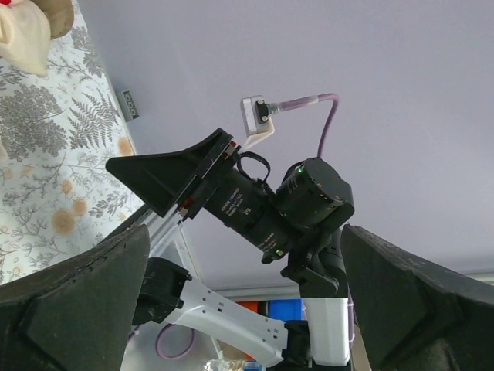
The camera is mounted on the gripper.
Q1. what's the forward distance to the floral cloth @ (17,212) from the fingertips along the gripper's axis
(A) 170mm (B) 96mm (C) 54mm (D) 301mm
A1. (A) 170mm

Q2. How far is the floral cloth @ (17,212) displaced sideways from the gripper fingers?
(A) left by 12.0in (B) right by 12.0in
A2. (A) left by 12.0in

